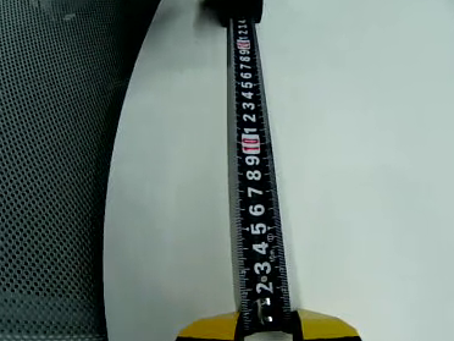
> Does the tape measure measure wider than 0.01m across? Reply YES or NO.
YES
> At what distance from the camera does the tape measure appear?
0.12m
